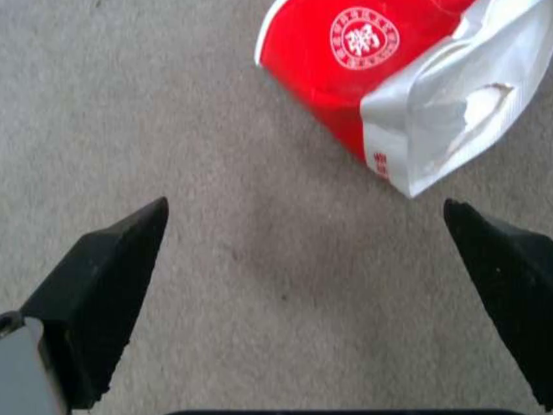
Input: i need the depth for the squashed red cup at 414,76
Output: About 146 millimetres.
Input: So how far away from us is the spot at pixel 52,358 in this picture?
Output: About 71 millimetres.
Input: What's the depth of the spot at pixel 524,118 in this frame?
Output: About 191 millimetres.
